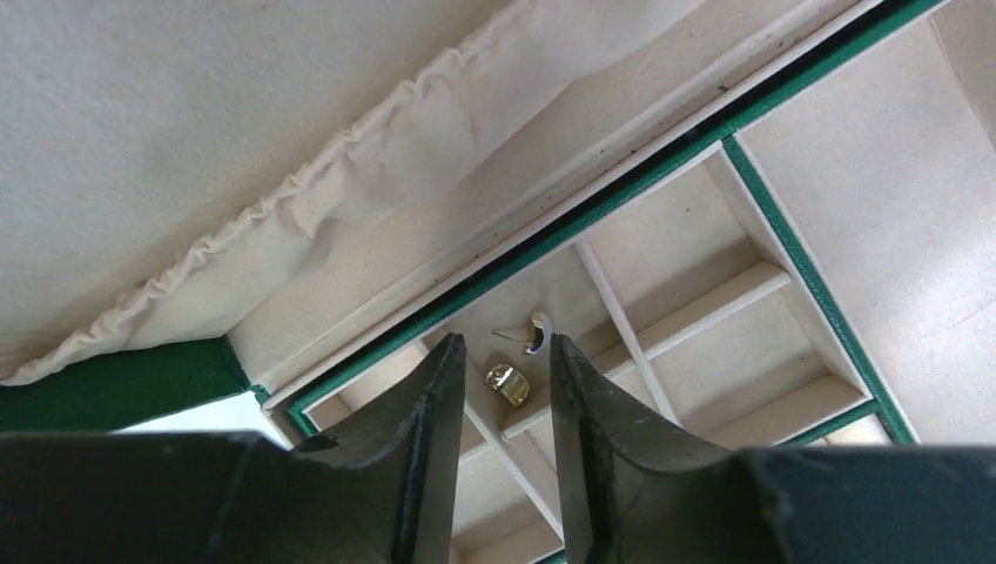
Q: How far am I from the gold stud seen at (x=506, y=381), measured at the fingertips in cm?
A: 1.9 centimetres
